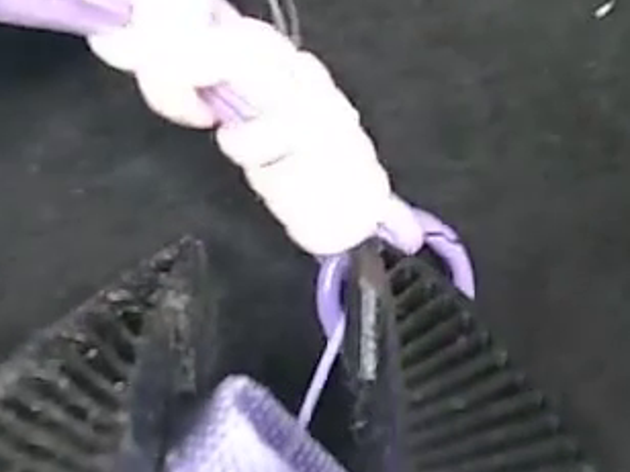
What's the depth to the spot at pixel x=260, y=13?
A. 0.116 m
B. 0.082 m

A.

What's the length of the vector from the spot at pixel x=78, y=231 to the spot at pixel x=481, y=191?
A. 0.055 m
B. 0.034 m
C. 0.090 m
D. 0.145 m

A.

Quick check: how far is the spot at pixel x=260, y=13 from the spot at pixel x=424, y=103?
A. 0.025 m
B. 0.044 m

A.

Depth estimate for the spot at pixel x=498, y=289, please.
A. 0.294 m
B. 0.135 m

B.

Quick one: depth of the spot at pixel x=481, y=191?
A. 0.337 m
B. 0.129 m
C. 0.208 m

B.

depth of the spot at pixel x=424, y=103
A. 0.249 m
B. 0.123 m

B.

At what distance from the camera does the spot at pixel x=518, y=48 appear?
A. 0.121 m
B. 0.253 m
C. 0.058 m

A.

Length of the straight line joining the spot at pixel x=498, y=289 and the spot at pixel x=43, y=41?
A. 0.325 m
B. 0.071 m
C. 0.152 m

B.

